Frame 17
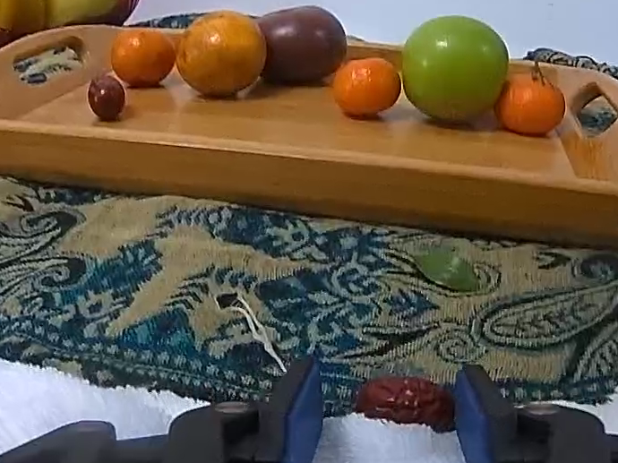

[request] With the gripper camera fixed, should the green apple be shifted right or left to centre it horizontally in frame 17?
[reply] left
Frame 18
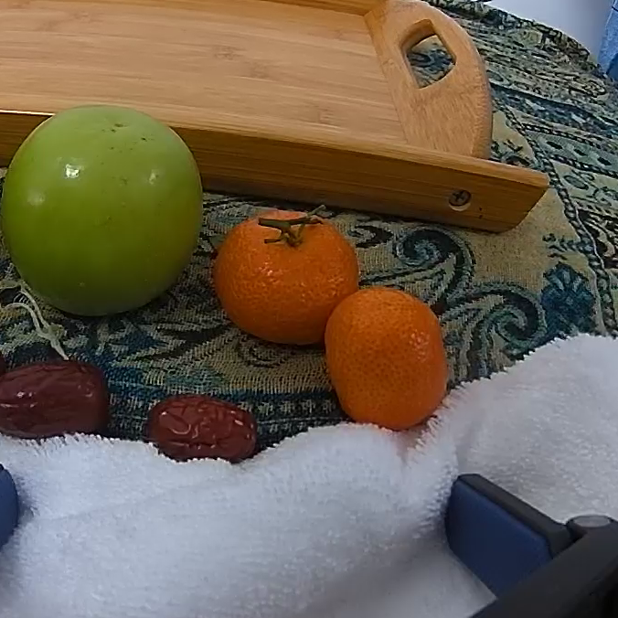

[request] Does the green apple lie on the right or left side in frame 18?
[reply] left
